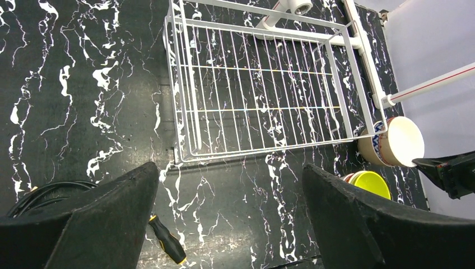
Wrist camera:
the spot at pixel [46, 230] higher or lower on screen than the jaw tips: Lower.
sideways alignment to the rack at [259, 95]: Right: 6.0 centimetres.
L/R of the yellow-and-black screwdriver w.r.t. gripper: Left.
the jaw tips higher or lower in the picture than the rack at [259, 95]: Lower.
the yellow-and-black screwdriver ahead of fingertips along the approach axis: 2.8 centimetres.
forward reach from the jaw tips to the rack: 33.1 centimetres.
